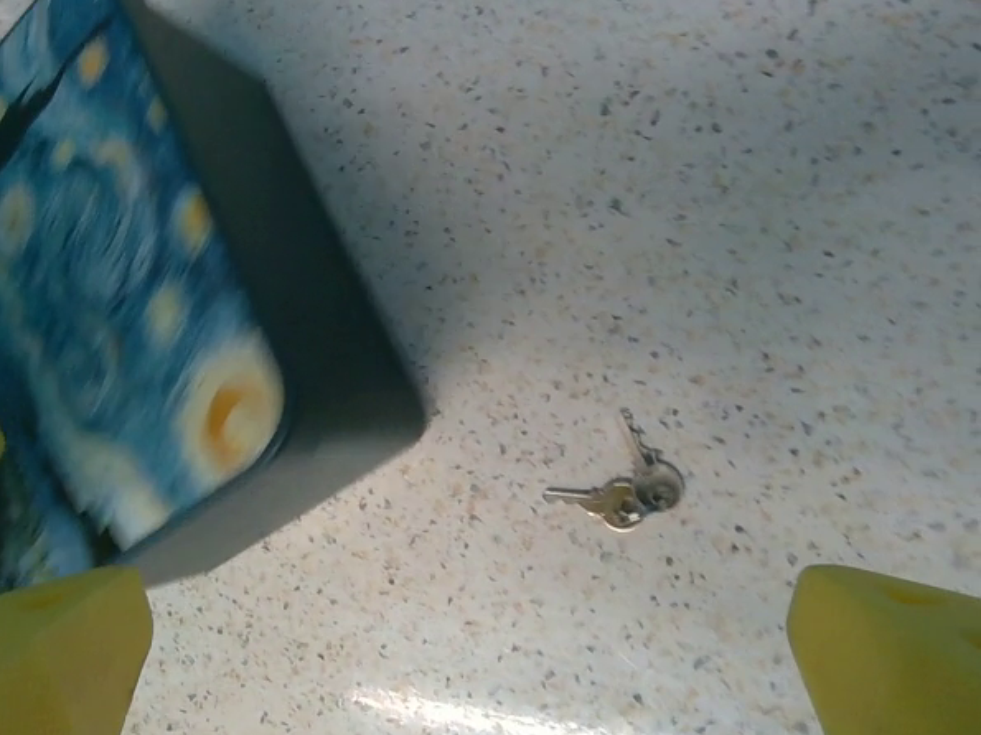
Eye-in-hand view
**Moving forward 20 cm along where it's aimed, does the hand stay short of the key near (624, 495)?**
no

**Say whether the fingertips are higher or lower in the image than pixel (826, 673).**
higher

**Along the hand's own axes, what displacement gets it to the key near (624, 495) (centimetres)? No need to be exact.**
right: 5 cm, down: 5 cm and forward: 8 cm

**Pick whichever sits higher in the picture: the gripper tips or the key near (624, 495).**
the key near (624, 495)

